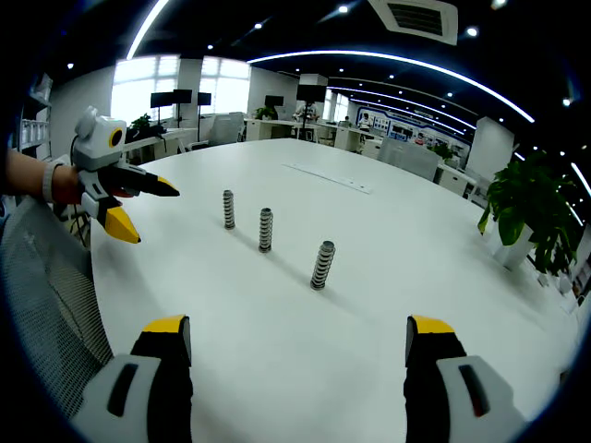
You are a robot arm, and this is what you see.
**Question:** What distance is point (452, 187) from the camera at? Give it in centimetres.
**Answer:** 194.7 centimetres.

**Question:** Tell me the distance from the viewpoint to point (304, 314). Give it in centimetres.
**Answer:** 18.0 centimetres.

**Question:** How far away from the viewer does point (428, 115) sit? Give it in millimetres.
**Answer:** 4930 millimetres.

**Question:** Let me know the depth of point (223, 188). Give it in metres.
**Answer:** 0.407 metres.

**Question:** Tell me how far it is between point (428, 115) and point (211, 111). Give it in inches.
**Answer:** 276.9 inches.

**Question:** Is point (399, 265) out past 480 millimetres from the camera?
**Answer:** No.

